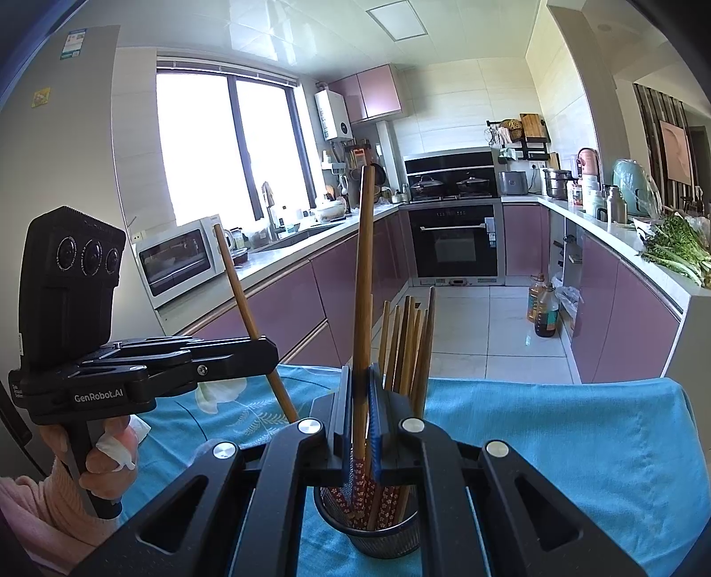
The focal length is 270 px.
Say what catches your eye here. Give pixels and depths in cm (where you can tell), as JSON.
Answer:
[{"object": "microwave", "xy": [178, 262], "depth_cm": 82.5}, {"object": "blue floral tablecloth", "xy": [555, 448], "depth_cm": 21.0}, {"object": "black mesh holder", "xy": [371, 528]}, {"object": "oven", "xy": [458, 240], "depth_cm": 215.4}]

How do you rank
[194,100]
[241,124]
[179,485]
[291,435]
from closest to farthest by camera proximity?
1. [179,485]
2. [291,435]
3. [194,100]
4. [241,124]

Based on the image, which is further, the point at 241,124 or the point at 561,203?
the point at 241,124

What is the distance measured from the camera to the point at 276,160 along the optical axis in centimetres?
188.9

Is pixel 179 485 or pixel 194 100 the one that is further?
pixel 194 100

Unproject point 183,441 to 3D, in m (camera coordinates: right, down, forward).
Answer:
(-0.277, 0.215, 0.333)

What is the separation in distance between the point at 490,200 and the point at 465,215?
254 mm

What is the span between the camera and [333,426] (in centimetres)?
8.1

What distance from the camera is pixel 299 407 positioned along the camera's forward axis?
0.371 metres

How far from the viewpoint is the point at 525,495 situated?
0.048m

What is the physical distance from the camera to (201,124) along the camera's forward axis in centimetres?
120.1

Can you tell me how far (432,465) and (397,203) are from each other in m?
2.636

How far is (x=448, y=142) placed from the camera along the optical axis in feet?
7.289

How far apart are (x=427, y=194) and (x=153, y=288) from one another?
86.26 inches

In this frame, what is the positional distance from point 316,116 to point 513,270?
2218mm

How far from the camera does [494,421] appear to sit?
0.271m

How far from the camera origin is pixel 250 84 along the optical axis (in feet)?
4.849

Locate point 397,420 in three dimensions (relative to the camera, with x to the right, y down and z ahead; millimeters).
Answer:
(13, 37, 84)
